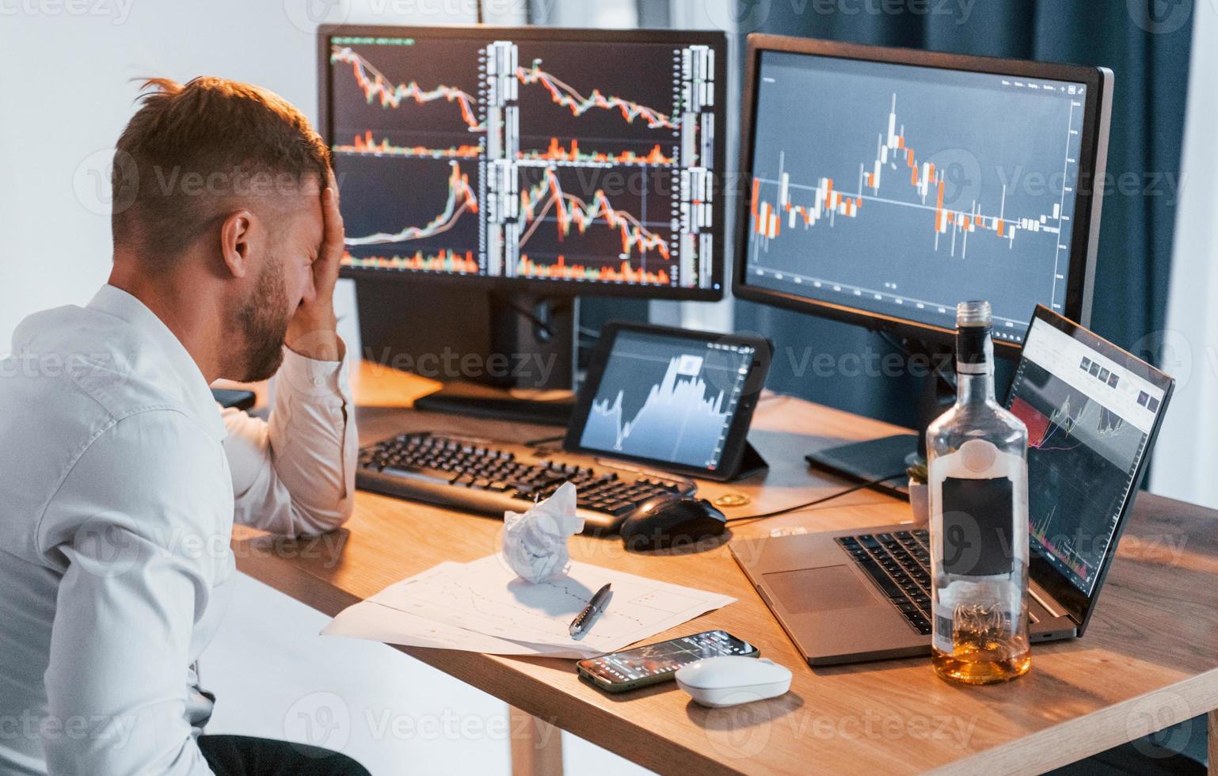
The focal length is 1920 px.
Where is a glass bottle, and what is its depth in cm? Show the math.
Pixel: (978, 518)
Opposite edges: (975, 302), (982, 682)
Span in pixels = √((982 - 975)² + (682 - 302)²) = 380 px
True span ≈ 32.7 cm
Depth = focal length · true span / span in pixels = 1920 · 32.7 / 380 = 165.2 cm
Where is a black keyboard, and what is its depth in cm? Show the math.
Pixel: (500, 477)
Opposite edges: (361, 463), (690, 495)
Span in pixels = √((690 - 361)² + (495 - 463)²) = 331 px
True span ≈ 37.1 cm
Depth = focal length · true span / span in pixels = 1920 · 37.1 / 331 = 215.2 cm
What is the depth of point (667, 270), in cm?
241.0
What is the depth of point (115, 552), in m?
1.533
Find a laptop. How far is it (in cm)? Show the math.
Pixel: (1063, 511)
Opposite edges: (797, 644), (1173, 384)
Span in pixels = √((1173 - 797)² + (644 - 384)²) = 457 px
True span ≈ 42.2 cm
Depth = focal length · true span / span in pixels = 1920 · 42.2 / 457 = 177.3 cm
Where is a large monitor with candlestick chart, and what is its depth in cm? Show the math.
Pixel: (919, 200)
Opposite edges: (743, 200), (1101, 200)
Span in pixels = 1101 - 743 = 358 px
True span ≈ 39.8 cm
Depth = focal length · true span / span in pixels = 1920 · 39.8 / 358 = 213.5 cm
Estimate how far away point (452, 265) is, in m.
2.511
